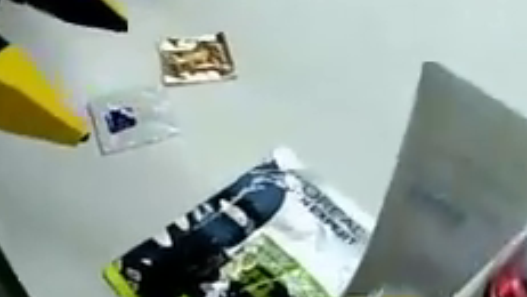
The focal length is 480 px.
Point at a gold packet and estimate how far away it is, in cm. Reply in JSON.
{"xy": [188, 58], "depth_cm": 43.4}
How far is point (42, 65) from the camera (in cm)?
41.7
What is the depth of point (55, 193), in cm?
31.5
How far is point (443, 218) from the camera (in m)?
0.150
